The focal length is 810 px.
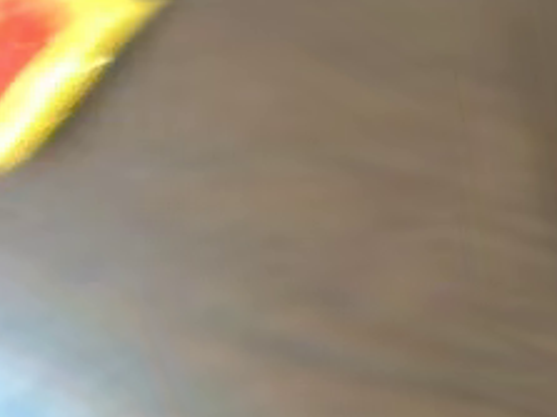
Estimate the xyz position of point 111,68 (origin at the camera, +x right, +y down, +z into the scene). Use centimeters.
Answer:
(-4.7, -4.1, 25.6)

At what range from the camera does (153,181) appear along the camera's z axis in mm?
253

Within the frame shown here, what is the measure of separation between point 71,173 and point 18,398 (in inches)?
2.63

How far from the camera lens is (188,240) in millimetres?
251

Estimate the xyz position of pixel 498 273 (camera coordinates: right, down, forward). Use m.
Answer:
(0.068, 0.020, 0.243)

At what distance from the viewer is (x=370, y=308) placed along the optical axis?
0.806ft

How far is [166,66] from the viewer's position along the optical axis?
255 mm

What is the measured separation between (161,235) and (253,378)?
50 mm

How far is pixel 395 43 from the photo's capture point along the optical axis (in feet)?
0.823

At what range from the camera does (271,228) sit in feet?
0.819

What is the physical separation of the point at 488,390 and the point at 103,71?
150 millimetres

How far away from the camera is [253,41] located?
10.00 inches

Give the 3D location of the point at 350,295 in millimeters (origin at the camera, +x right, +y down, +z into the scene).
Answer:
(23, 27, 246)

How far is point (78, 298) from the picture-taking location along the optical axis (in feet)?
0.827

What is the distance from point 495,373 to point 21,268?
5.65 inches

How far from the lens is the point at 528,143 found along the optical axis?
9.67 inches

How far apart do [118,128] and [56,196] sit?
0.087 ft

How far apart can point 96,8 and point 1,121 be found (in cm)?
4.1
